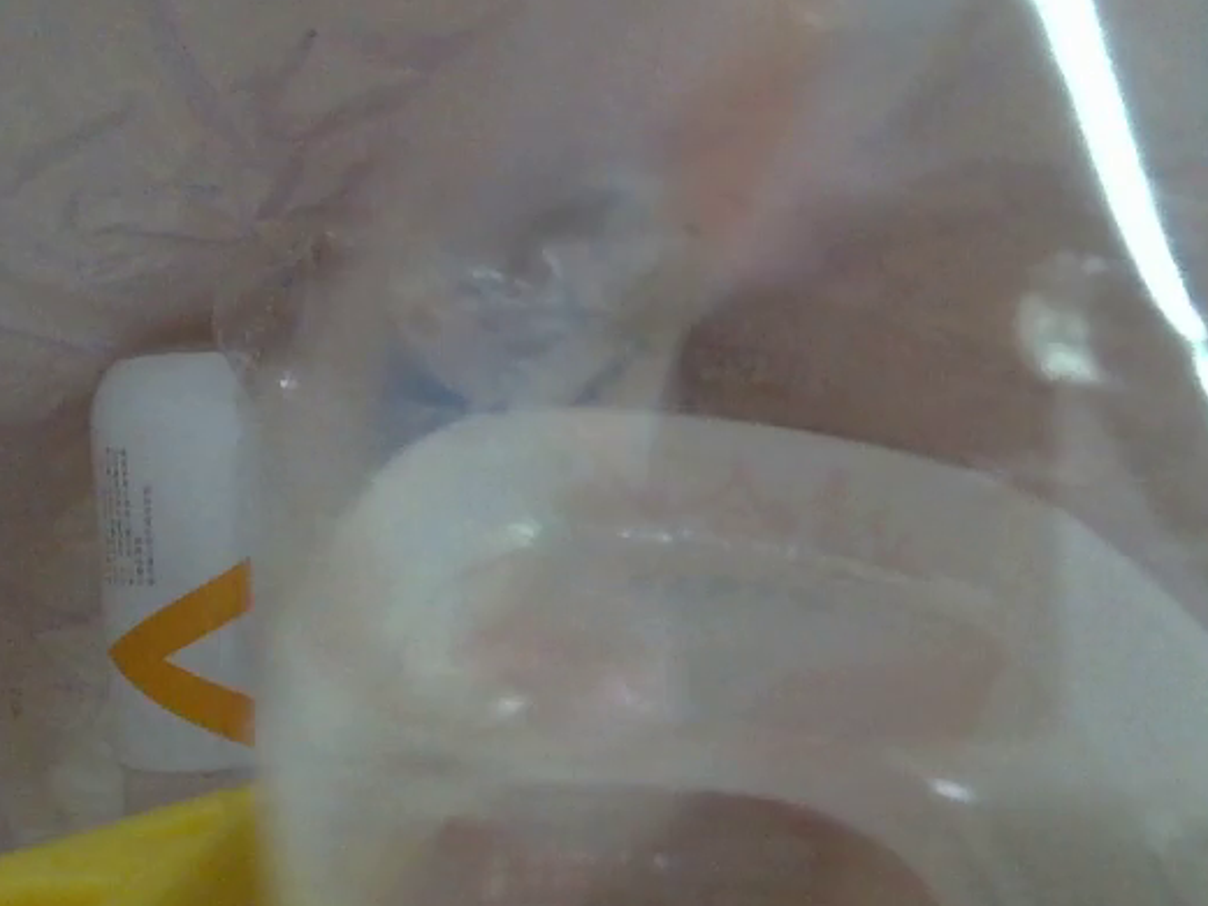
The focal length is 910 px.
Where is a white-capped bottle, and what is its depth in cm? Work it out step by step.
Location: (172, 464)
Edges: (102, 581), (248, 579)
Size in the image = sqrt((248 - 102)^2 + (581 - 579)^2) = 146 px
Physical size ≈ 3.4 cm
Depth = focal length * physical size / size in the image = 910 * 3.4 / 146 = 21.2 cm
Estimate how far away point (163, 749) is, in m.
0.215
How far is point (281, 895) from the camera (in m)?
0.082
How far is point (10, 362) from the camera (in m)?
0.262
